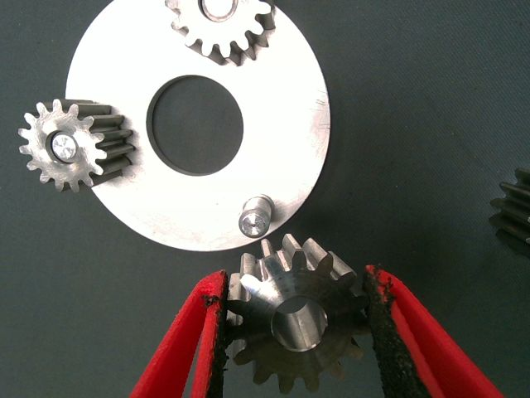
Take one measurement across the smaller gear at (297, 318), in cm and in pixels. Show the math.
Actual size ≈ 3.9 cm
Opposite edges: (293, 238), (301, 377)
Apparent size = sqrt((301 - 293)^2 + (377 - 238)^2) = 139 px
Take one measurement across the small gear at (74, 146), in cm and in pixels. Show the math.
Actual size ≈ 4.0 cm
Opposite edges: (72, 190), (78, 101)
Apparent size = sqrt((78 - 72)^2 + (190 - 101)^2) = 89 px
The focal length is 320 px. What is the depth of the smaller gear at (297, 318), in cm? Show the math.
Depth = focal length * actual size / apparent size = 320 * 3.9 / 139 = 9.0 cm
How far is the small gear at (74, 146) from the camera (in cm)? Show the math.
Depth = focal length * actual size / apparent size = 320 * 4.0 / 89 = 14.4 cm
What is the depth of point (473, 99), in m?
0.162
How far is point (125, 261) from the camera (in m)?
0.189
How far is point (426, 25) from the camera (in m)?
0.155
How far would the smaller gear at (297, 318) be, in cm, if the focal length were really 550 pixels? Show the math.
Depth = focal length * actual size / apparent size = 550 * 3.9 / 139 = 15.4 cm
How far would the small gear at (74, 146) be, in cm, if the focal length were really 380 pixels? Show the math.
Depth = focal length * actual size / apparent size = 380 * 4.0 / 89 = 17.1 cm
